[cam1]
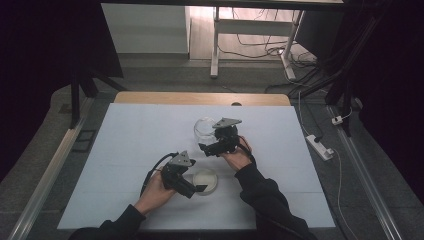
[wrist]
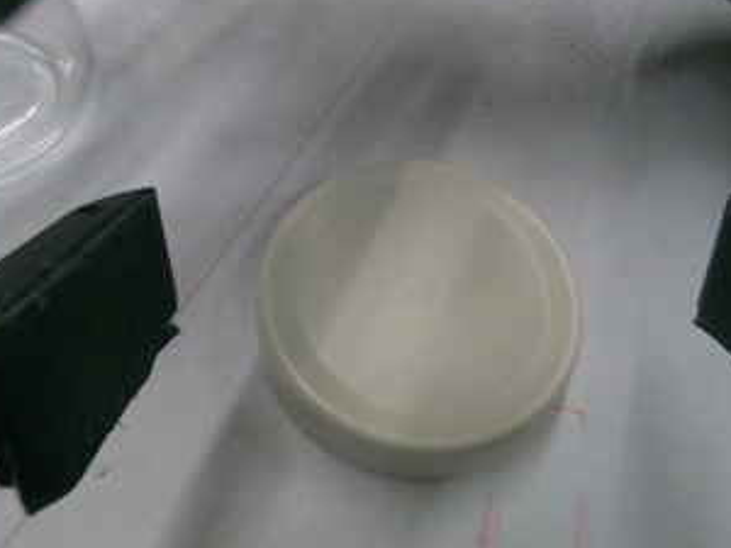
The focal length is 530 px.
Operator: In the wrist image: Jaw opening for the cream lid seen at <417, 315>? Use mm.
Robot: Approximately 78 mm.
